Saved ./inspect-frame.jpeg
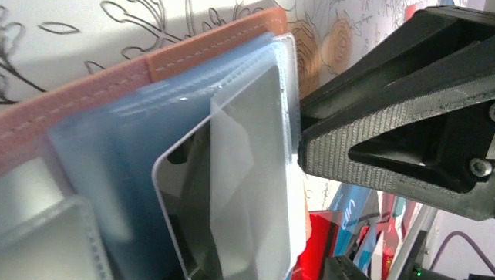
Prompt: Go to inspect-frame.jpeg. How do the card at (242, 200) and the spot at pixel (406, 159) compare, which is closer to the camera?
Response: The card at (242, 200).

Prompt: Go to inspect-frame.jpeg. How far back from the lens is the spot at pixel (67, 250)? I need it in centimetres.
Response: 6.4 cm.

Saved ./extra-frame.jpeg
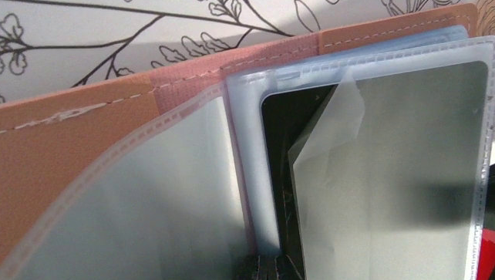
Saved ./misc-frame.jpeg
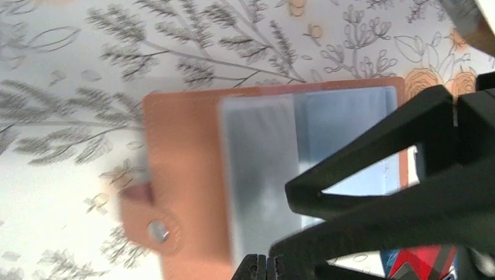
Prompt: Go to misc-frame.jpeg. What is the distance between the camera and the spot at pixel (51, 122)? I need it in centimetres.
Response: 15.3 cm.

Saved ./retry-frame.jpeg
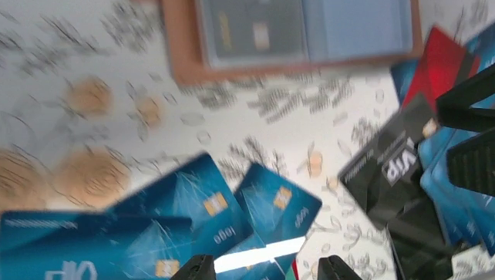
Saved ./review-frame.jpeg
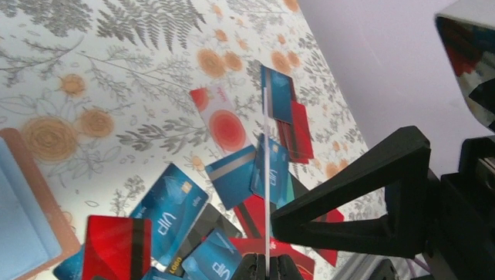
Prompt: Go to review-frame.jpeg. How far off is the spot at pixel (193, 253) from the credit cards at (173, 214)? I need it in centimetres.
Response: 4.2 cm.

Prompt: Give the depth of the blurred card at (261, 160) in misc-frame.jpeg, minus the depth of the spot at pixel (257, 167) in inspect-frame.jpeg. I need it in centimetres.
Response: 7.4 cm.

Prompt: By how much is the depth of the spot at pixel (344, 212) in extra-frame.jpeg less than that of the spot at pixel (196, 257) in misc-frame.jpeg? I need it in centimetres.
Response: 8.7 cm.

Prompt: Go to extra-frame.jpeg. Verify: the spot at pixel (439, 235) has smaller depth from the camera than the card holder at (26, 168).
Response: No.

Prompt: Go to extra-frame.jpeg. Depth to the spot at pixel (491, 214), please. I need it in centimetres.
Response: 9.5 cm.

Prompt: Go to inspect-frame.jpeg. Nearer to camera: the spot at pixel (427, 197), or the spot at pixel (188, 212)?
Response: The spot at pixel (188, 212).

